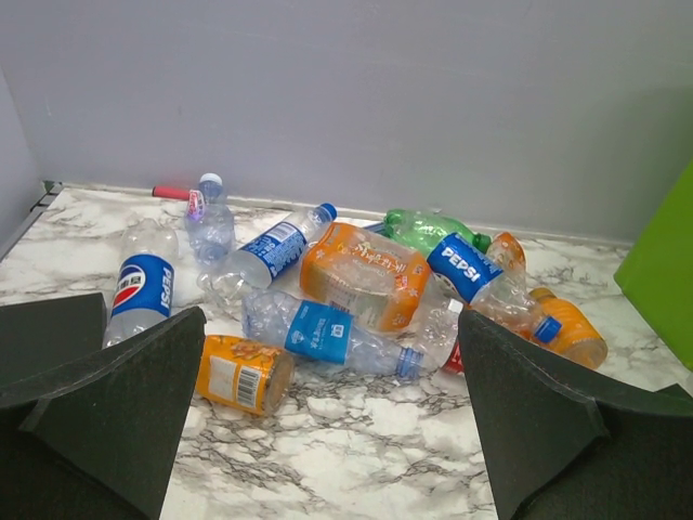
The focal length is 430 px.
Coming at the bottle at <149, 244> from the side nearest the gripper: is that from the right or left in the image?
=> Right.
If you had to nudge the bottle at <149, 244> into the gripper's reach, which direction, left or right, in the camera frame would you nudge it?
=> Right.
